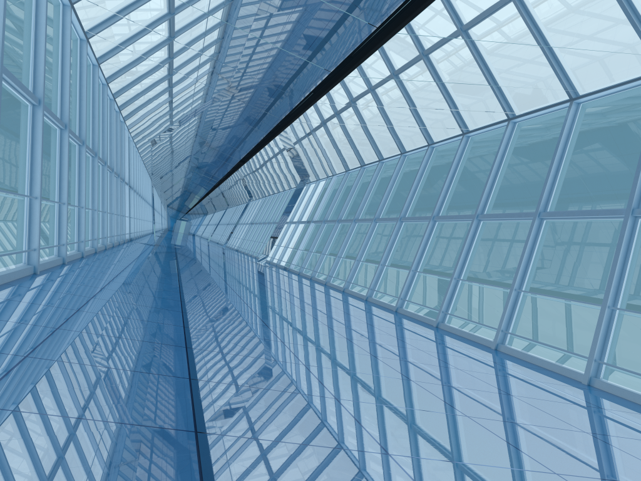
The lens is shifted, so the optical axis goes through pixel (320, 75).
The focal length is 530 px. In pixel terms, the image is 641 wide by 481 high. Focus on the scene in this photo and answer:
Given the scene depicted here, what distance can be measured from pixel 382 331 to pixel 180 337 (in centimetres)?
413

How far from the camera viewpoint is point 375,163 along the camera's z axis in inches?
781

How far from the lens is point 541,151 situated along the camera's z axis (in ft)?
143

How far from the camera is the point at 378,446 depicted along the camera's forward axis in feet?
9.36

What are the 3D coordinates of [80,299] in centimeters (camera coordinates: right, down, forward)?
(-258, 241, 571)

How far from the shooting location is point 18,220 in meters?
18.0

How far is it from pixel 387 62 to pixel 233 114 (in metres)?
6.52

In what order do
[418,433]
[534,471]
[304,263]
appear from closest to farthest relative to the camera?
[534,471], [418,433], [304,263]

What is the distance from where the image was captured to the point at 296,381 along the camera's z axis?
12.9 ft

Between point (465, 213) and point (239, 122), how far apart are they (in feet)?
90.0

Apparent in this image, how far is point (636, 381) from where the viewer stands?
40532 millimetres

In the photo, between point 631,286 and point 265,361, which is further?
point 631,286

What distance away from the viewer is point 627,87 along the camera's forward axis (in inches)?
350

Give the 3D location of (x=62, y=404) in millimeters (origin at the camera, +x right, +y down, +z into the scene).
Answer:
(-1260, 1609, 2593)

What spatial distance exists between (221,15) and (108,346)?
15.8 feet

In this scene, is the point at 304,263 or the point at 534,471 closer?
the point at 534,471

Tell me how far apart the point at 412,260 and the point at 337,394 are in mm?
30839

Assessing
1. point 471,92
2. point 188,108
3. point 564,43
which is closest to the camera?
point 564,43

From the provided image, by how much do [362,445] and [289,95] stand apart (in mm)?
7446

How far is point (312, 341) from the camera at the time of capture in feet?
19.2

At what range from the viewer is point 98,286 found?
693 centimetres

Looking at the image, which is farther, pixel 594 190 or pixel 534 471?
pixel 594 190

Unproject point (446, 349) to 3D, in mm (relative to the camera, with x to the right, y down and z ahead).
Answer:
(1724, 3761, 7282)
